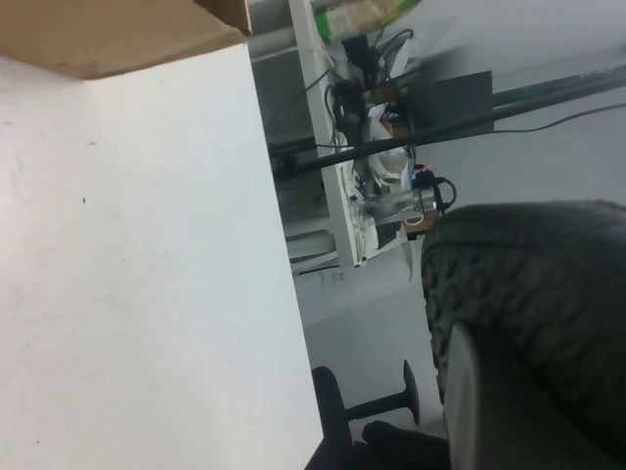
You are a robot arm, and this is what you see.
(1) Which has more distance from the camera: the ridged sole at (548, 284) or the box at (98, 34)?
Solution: box
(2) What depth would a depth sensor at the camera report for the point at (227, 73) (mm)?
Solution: 702
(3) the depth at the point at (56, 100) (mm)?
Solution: 392
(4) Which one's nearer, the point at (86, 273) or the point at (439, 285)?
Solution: point at (439, 285)
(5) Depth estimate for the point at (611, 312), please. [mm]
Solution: 77
